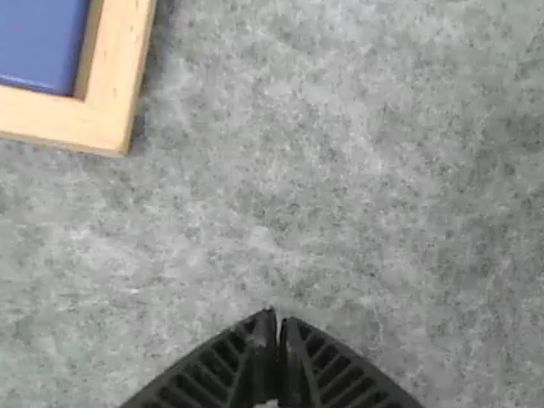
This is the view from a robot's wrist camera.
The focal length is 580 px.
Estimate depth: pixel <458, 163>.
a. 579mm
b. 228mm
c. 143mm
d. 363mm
c.
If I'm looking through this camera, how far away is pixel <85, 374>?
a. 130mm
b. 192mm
a.
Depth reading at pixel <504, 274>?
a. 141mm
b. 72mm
a.
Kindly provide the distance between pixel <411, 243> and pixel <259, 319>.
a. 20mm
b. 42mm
b.
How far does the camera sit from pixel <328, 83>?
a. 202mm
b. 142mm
b.
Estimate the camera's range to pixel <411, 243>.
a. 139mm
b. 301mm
a.
